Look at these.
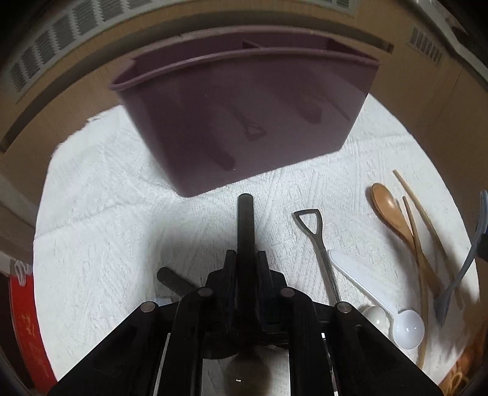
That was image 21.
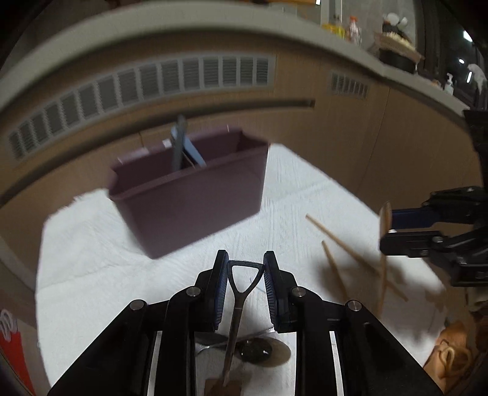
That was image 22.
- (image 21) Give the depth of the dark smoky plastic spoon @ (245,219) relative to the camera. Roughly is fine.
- Roughly 5 inches.
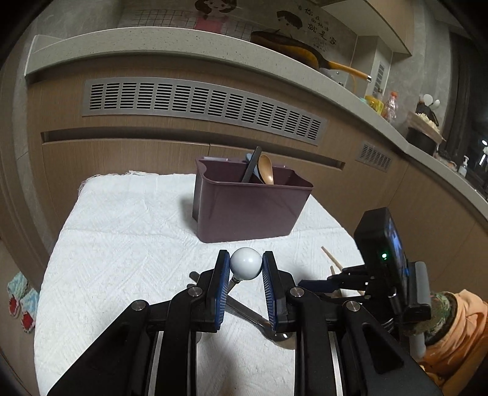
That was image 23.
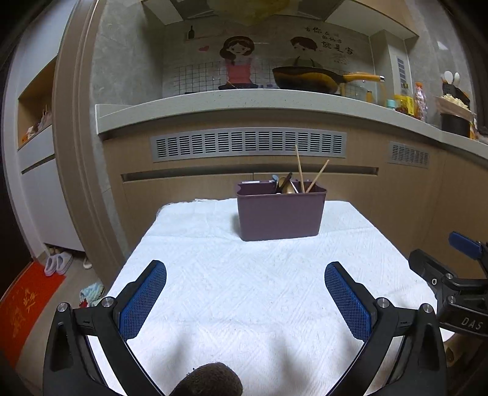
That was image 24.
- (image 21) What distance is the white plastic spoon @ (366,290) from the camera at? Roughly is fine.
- Around 4 inches.
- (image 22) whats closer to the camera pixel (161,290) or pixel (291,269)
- Pixel (161,290), by the look of it.
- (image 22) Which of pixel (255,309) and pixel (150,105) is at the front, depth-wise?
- Closer: pixel (255,309)
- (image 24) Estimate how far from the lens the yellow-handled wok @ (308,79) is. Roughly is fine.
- Its depth is about 22 inches.
